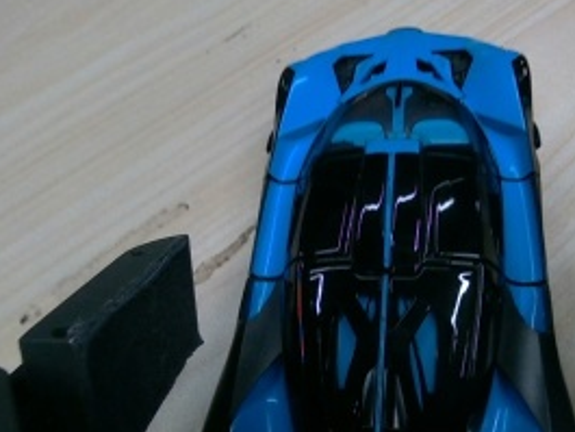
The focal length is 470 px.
Of point (61,150) and point (387,309), the one farther from the camera is point (61,150).
Looking at the car seen at (393,291) and point (248,207), the one further back is point (248,207).
The camera depth at point (263,137) is 6.3 in.
The picture puts point (461,183) at a depth of 3.5 in.
Relative to the camera, point (66,14) sits at a depth of 9.1 in.
The estimated depth of point (70,11) from the camera is 9.1 in.
